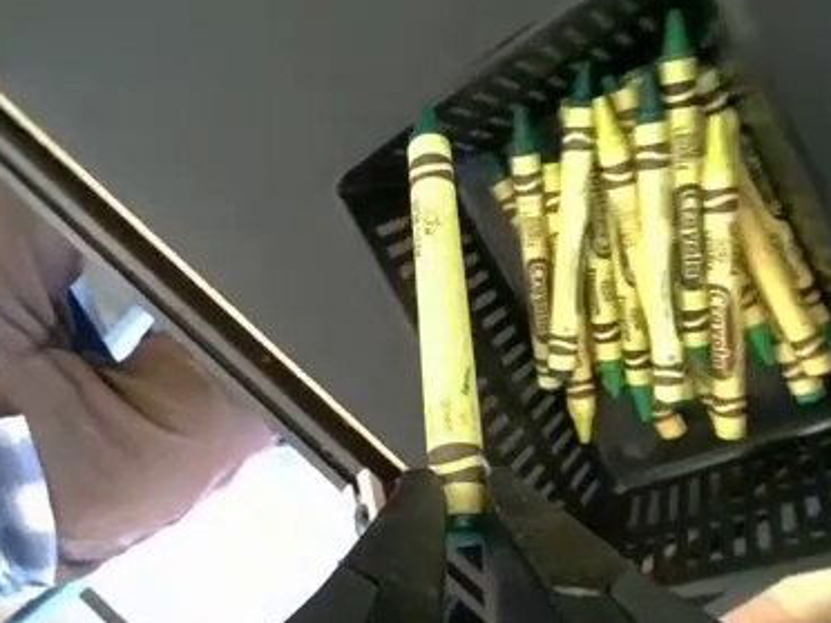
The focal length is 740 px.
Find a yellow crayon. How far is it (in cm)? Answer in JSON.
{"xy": [720, 181], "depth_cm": 18.8}
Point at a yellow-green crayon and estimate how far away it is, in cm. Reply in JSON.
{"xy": [441, 293], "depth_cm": 12.6}
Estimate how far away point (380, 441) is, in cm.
30.8
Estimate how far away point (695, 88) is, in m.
0.182
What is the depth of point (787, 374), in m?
0.212
